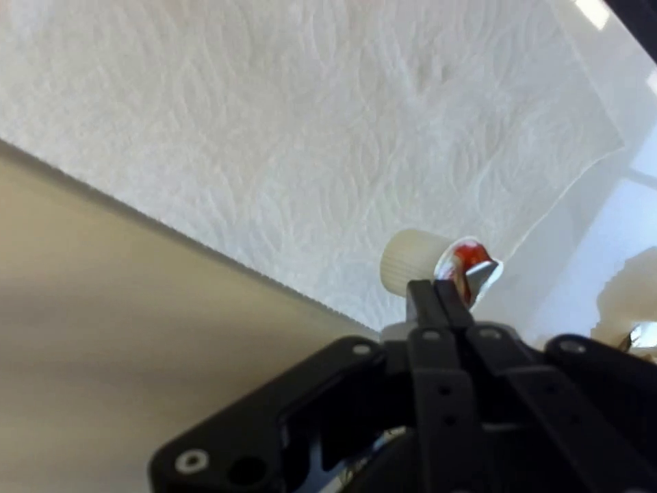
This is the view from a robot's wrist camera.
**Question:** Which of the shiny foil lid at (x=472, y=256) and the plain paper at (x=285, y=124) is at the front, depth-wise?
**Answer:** shiny foil lid

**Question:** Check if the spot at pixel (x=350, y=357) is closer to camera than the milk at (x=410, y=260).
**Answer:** yes

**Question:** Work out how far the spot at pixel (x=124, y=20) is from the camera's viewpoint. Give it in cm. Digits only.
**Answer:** 16.4

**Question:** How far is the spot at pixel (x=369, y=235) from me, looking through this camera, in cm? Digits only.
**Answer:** 25.3

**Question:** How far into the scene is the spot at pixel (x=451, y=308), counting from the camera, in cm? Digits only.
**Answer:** 14.4

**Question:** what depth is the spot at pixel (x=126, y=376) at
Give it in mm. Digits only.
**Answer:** 231

